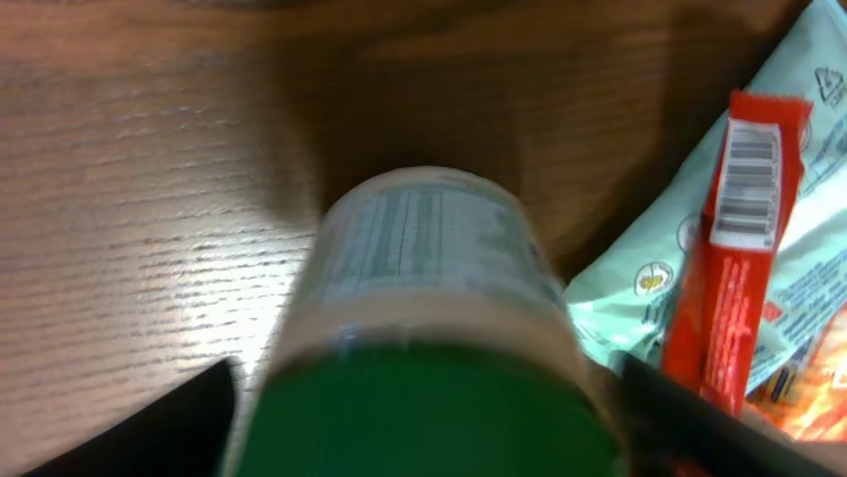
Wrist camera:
Question: Coming at the green lid from the side opposite the package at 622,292: is that the right or left in the camera image?
Answer: left

Question: Taking max over x of the image's centre point and the barcode, which would be picked, the centre or the object?
Answer: the object

Question: If the camera focused exactly on the green lid, would the packet at 707,357 be blurred because it lies in front of the focus or behind the focus?
Answer: behind the focus

Question: To turn away from the barcode, should the wrist camera pan left or right?
Answer: left

Question: If the package is tapped gently on its right side as the camera sees it, so it shifts a bit, are the green lid and the package further apart or closer together afterwards?
Answer: closer together

Question: In a list sorted by decreasing x-coordinate, would an object exactly at the image centre come after or before the packet at 707,357?
Answer: after

